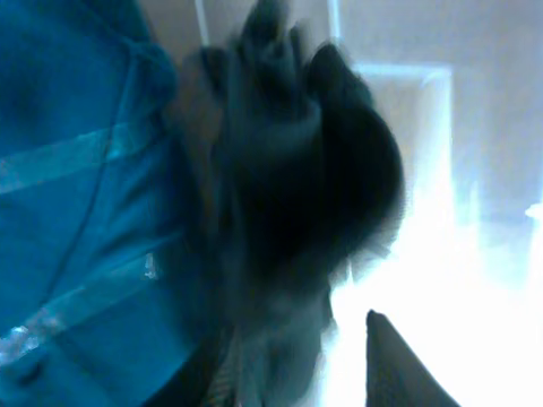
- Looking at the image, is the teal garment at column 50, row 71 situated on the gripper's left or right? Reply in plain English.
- With the gripper as reference, the teal garment sits to the left.
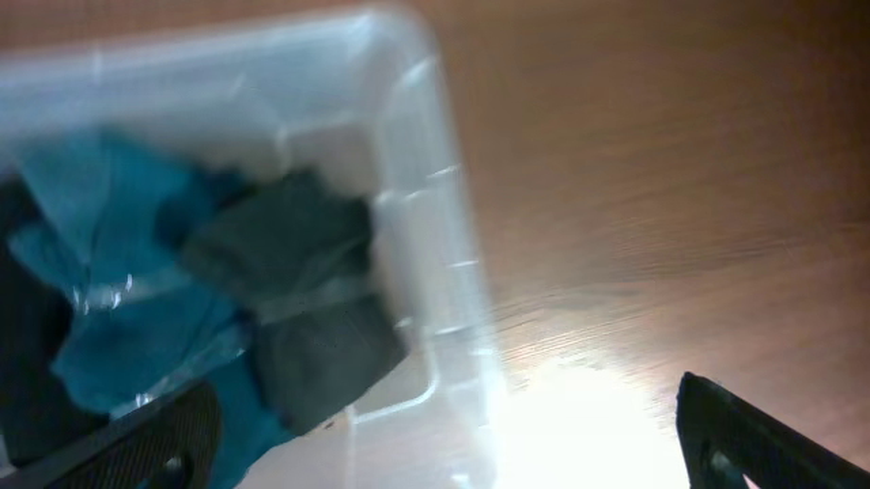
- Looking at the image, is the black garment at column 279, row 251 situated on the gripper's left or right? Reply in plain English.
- With the gripper as reference, the black garment at column 279, row 251 sits to the left.
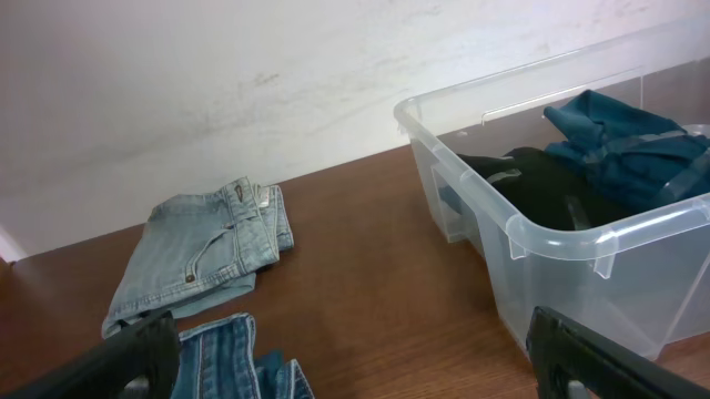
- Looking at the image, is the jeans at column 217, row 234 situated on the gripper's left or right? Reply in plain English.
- With the gripper as reference, the jeans at column 217, row 234 sit to the left.
